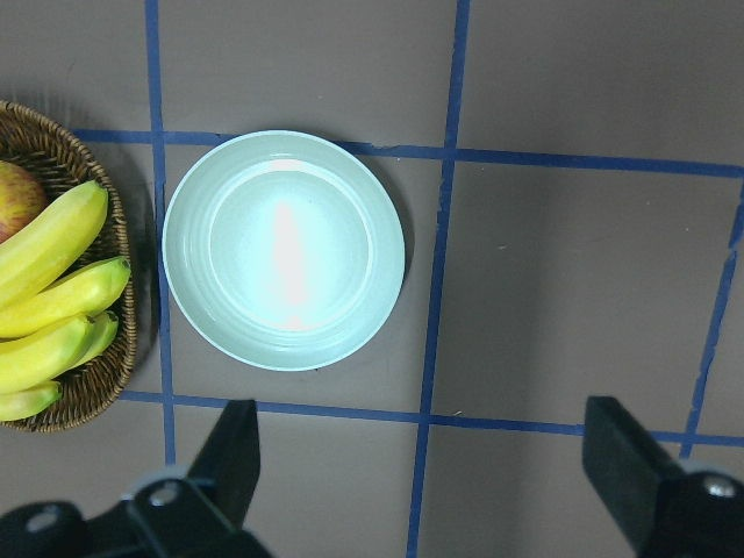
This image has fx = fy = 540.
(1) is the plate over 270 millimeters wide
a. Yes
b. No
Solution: b. No
